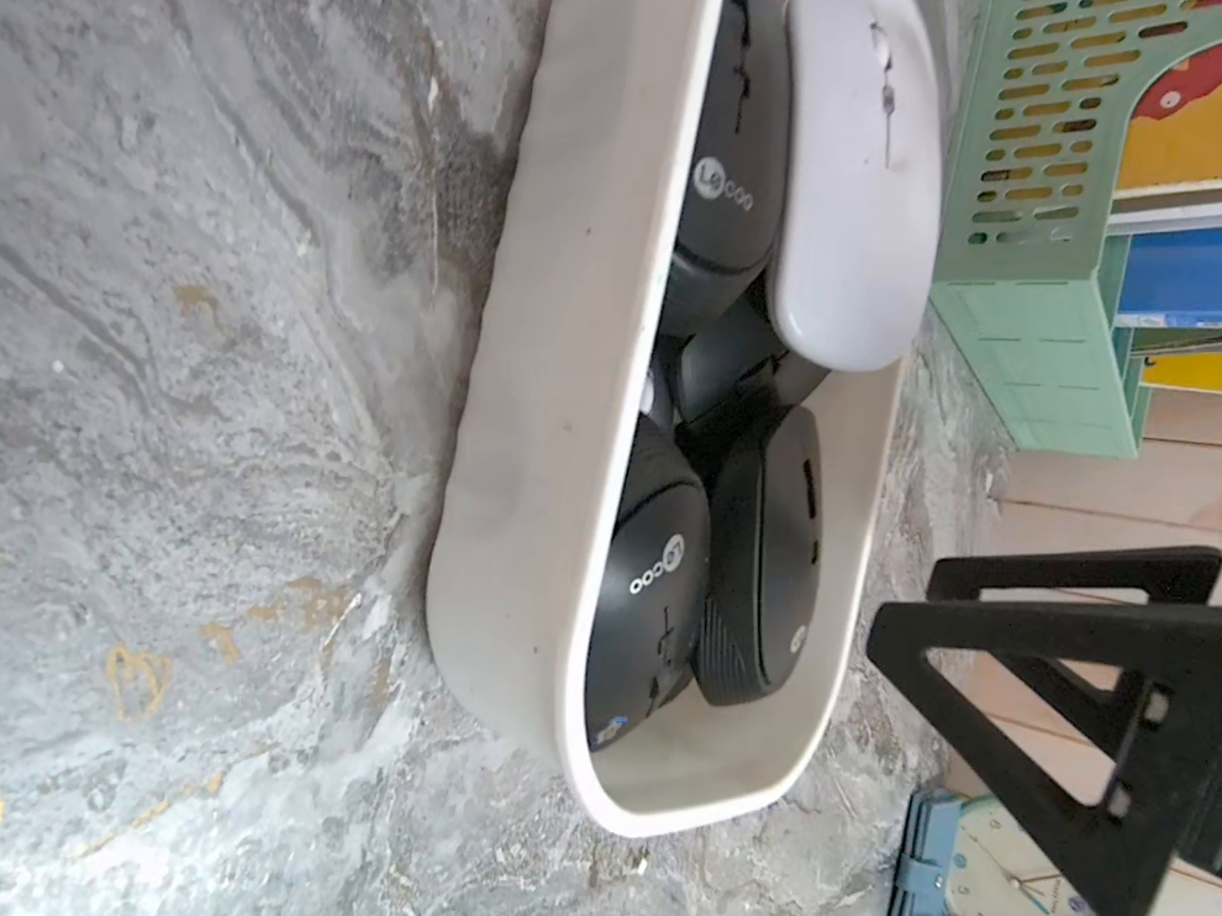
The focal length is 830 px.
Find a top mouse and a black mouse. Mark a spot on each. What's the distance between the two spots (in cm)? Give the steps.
Top mouse: pixel (733, 196), depth ≈ 20.7 cm
Black mouse: pixel (651, 587), depth ≈ 20.8 cm
Difference in the image plane ≈ 9.3 cm
Depth difference = 20.8 − 20.7 = 0.1 cm
Distance = √(difference in the image plane² + depth difference²) = √(9.3² + 0.1²) = 9.3 cm
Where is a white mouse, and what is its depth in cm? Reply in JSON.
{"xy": [865, 166], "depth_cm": 24.4}
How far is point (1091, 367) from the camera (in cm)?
52.1
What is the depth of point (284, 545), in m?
0.193
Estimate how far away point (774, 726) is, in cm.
28.1
